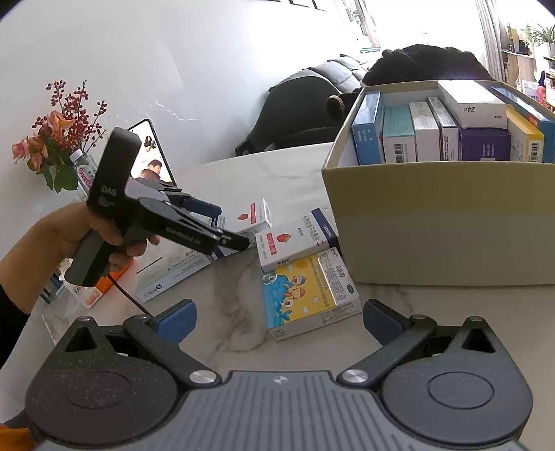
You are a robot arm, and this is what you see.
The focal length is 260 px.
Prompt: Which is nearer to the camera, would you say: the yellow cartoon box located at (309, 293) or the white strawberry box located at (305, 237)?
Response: yellow cartoon box

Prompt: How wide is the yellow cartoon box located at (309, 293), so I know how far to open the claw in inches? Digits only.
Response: 3.0

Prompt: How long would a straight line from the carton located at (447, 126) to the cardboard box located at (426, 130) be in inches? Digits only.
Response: 1.0

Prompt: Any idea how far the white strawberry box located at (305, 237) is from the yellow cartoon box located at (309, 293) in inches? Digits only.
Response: 2.6

